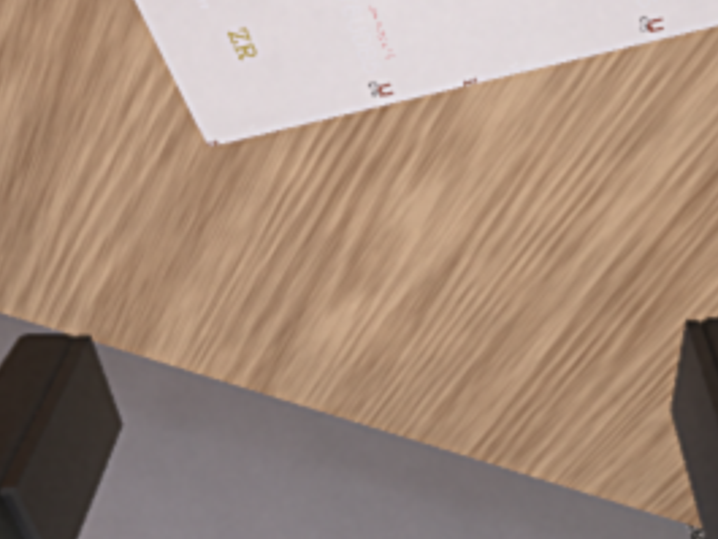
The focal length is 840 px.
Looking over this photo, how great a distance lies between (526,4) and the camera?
14.46 inches

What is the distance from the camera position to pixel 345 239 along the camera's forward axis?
18.46 inches

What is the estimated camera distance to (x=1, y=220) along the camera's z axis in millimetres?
471

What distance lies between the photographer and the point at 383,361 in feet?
1.75

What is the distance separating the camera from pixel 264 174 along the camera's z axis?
1.450 ft

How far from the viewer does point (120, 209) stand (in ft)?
1.52

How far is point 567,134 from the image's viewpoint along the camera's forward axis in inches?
16.32

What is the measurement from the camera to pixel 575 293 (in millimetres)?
489

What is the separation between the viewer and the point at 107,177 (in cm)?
44.8
